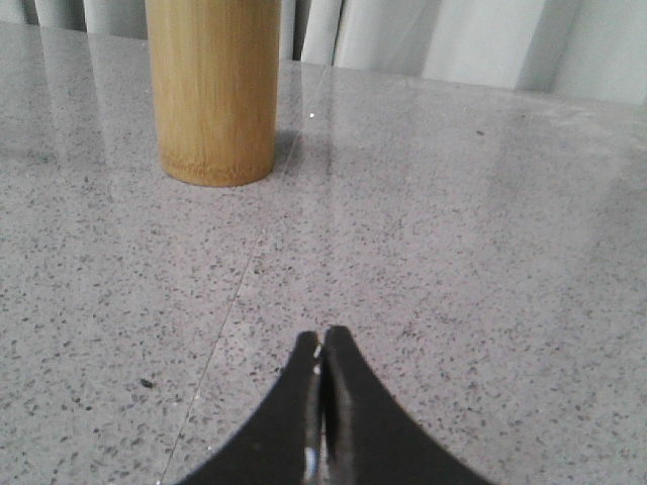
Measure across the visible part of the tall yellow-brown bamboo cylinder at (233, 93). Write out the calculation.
Physical size ≈ 8.0 cm
Edge pixels: (153, 93), (279, 93)
Apparent size = 279 − 153 = 126 px
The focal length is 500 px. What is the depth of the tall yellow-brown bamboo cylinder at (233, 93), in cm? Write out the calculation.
Depth = focal length × physical size / apparent size = 500 × 8.0 / 126 = 31.7 cm
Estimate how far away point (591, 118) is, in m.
0.558
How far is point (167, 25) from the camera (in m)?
0.275
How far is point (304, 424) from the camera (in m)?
0.075
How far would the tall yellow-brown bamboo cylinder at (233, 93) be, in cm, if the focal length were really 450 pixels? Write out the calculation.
Depth = focal length × physical size / apparent size = 450 × 8.0 / 126 = 28.6 cm
